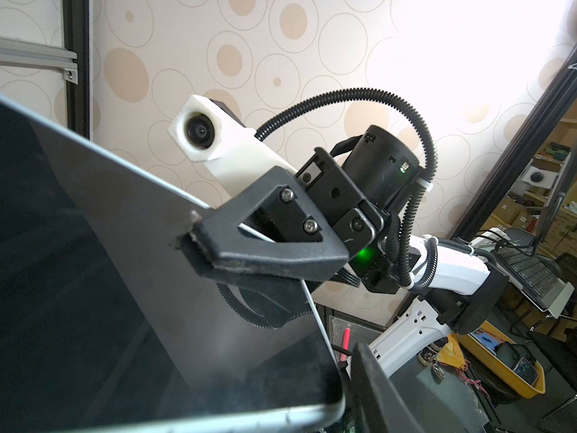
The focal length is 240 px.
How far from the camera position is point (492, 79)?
49.9 centimetres

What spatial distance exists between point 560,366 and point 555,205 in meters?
2.206

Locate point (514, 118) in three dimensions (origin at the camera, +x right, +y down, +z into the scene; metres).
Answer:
(0.526, -0.213, 0.523)

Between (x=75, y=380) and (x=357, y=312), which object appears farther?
(x=357, y=312)

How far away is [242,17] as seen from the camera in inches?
20.49

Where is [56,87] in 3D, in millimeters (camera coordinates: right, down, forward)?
(-511, -267, 578)

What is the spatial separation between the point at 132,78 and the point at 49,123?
0.668m

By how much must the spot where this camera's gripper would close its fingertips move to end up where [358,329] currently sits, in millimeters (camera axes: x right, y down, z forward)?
(220, 289, 666)

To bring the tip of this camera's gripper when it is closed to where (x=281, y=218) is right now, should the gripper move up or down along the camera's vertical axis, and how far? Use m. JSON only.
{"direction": "up", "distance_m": 0.049}

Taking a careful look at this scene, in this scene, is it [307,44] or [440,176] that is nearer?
[307,44]

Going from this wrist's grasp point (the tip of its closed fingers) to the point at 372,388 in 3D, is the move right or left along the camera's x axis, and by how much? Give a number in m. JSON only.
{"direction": "right", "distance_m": 0.017}

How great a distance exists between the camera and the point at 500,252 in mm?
563

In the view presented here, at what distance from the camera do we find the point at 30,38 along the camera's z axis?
1.645 ft

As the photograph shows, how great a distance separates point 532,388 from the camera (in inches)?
33.50

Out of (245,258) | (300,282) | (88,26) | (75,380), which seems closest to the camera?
(75,380)

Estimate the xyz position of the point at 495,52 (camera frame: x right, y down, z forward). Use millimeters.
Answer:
(442, -327, 481)

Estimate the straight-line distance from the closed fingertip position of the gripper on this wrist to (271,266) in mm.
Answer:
35

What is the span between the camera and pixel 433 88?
0.522 m

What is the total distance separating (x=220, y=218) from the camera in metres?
0.092

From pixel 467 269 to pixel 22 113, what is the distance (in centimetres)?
41.8

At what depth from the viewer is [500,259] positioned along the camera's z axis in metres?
0.541

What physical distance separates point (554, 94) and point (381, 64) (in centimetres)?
37.6

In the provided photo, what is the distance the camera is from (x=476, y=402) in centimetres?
66.3

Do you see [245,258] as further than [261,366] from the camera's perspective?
Yes

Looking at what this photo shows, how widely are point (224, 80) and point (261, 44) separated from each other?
0.363 feet

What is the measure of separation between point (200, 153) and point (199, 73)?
50.9cm

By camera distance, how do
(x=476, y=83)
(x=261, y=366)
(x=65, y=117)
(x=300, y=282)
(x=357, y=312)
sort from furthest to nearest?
(x=357, y=312) > (x=65, y=117) > (x=476, y=83) > (x=300, y=282) > (x=261, y=366)
